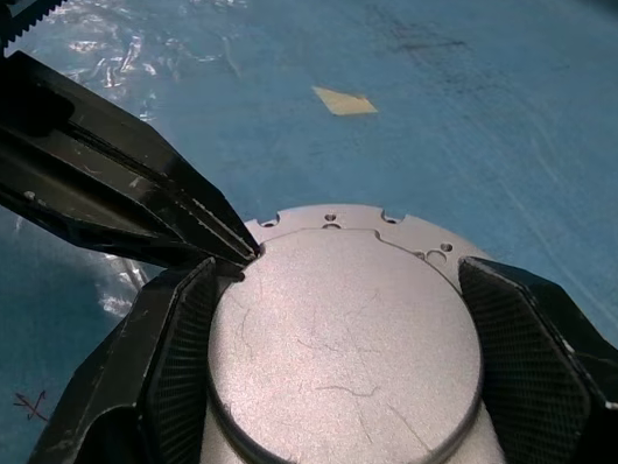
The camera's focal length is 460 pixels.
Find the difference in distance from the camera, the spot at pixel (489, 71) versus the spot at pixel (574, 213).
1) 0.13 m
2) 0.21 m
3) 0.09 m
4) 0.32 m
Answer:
3
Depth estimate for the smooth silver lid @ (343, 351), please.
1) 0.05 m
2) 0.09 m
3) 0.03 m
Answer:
2
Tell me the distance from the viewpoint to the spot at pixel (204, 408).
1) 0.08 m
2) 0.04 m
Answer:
1
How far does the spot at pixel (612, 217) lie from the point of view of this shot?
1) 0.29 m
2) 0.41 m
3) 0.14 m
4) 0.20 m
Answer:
4
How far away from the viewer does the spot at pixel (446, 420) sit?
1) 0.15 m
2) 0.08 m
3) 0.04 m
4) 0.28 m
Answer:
2
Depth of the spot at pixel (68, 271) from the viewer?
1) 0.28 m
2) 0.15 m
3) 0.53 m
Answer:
2
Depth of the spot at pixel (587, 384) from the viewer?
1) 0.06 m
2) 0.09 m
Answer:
1
